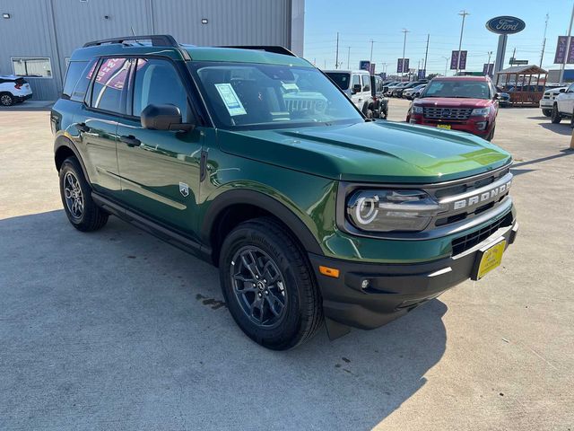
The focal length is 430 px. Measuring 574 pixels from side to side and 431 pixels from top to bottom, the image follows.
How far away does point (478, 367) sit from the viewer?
106 inches

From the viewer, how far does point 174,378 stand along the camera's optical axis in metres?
2.53

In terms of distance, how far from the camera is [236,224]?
118 inches

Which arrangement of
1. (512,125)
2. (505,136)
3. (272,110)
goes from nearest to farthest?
(272,110), (505,136), (512,125)

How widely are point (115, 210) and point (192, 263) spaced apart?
877 millimetres

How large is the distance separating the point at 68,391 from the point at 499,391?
2443 millimetres

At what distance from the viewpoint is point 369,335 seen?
119 inches

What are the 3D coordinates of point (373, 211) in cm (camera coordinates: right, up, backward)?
(44, 2, -220)

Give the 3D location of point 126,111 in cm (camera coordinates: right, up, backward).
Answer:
(-137, 89, -369)

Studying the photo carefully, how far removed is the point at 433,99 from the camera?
10.1m

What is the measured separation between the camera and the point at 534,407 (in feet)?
7.76

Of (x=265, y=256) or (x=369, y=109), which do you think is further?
(x=369, y=109)

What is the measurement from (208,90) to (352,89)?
11182mm

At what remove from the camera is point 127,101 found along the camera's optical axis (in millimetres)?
3689

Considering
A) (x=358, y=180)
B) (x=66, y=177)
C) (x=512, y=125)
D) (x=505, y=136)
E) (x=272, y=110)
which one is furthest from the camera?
(x=512, y=125)

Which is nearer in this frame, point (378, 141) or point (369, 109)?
point (378, 141)

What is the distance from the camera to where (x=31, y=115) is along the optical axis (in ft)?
60.5

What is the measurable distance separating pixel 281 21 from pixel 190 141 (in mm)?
22626

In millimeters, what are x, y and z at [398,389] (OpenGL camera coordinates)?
(645, -1003, -2490)

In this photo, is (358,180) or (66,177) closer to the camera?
(358,180)

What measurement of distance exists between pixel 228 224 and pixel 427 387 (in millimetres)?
1614

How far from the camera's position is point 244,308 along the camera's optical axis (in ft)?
9.64

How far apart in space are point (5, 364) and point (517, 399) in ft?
9.86
